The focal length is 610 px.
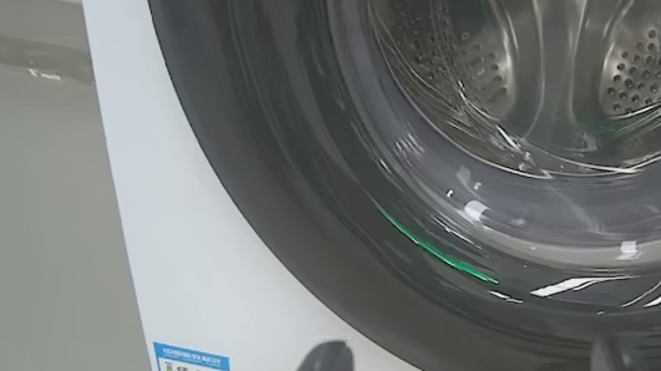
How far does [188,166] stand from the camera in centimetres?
49.1

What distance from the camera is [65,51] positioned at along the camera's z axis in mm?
1307

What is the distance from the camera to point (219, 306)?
55.1 centimetres

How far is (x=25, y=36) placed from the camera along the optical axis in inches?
52.42

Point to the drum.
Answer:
[645,49]

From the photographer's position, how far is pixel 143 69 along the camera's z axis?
18.16 inches
